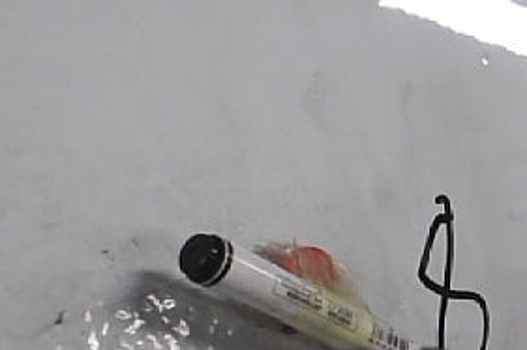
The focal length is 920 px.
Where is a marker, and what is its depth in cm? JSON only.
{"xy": [225, 270], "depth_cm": 27.2}
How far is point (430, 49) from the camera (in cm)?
40.0
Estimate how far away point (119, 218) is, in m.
0.275
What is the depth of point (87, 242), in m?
0.267
